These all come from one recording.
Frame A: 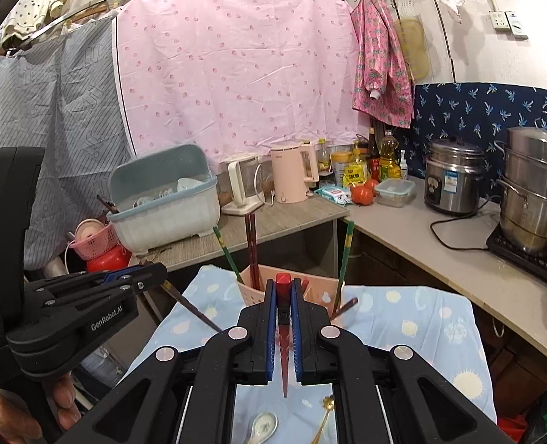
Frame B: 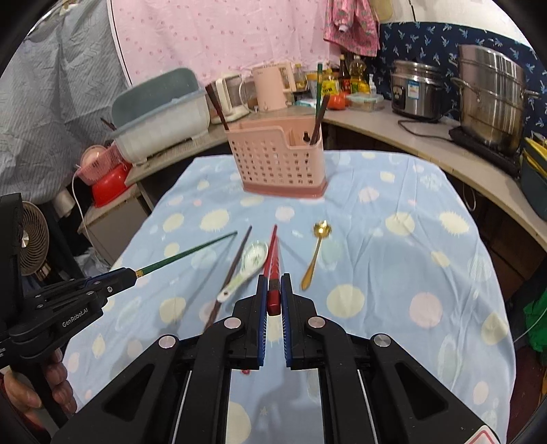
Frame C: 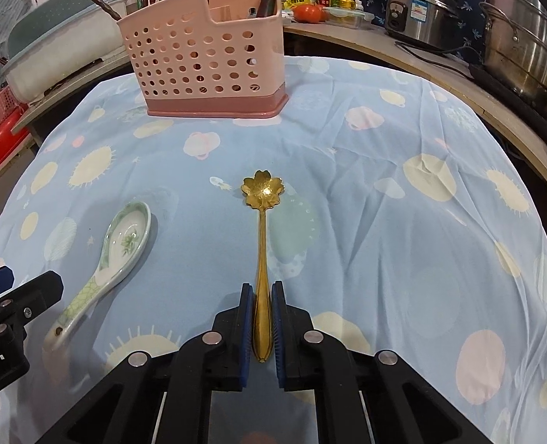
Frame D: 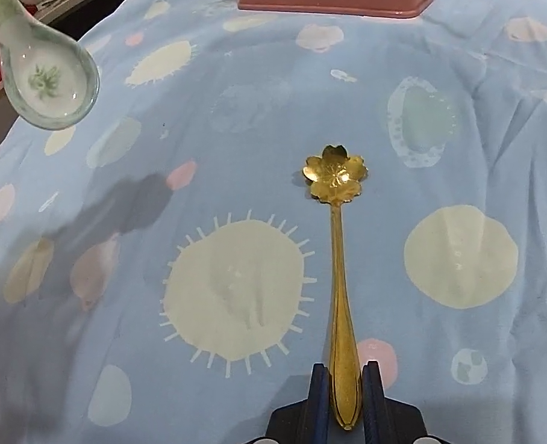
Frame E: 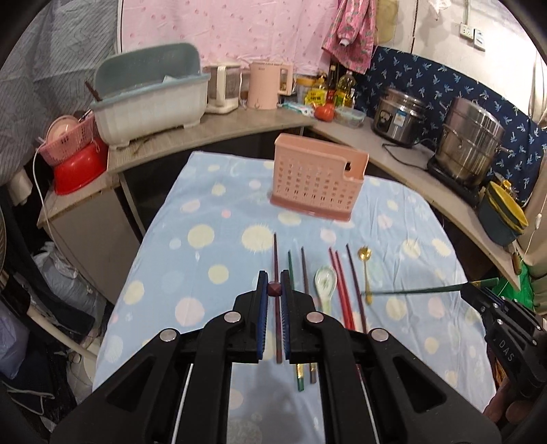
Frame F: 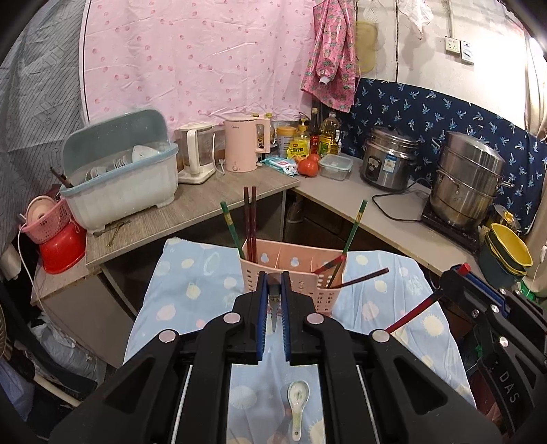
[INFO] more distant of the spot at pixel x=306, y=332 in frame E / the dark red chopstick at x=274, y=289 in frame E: The dark red chopstick at x=274, y=289 in frame E
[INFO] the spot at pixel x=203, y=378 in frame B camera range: 4.6 centimeters
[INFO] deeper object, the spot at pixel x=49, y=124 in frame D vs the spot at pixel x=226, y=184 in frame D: The spot at pixel x=226, y=184 in frame D
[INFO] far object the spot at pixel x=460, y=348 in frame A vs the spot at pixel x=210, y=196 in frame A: The spot at pixel x=210, y=196 in frame A
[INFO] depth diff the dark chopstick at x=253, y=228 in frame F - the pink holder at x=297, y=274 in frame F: 5.2 centimeters
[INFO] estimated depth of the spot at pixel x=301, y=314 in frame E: 7.7 centimeters
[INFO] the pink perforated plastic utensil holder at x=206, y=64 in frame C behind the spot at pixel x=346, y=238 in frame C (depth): 5.2 centimeters
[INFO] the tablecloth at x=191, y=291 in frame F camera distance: 44.1 centimeters
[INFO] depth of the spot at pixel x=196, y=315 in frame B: 25.5 centimeters
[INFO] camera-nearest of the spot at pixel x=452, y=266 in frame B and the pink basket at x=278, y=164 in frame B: The spot at pixel x=452, y=266 in frame B
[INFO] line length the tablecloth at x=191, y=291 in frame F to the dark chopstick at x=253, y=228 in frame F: 22.0 centimeters
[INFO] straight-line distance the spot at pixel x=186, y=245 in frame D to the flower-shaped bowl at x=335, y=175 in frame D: 7.4 centimeters
